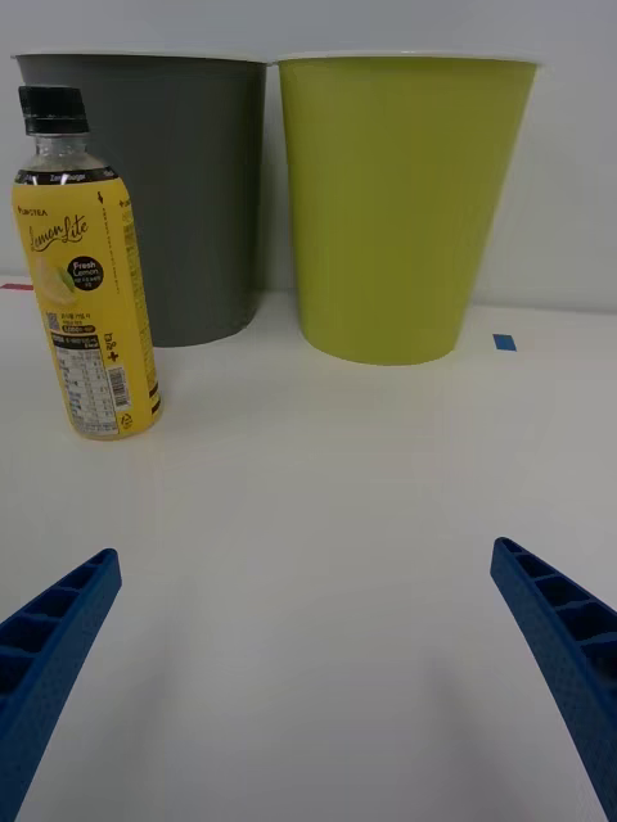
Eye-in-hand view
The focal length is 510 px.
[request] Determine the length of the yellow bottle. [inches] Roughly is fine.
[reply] around 8 in
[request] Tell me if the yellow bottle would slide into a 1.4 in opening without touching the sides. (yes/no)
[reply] no
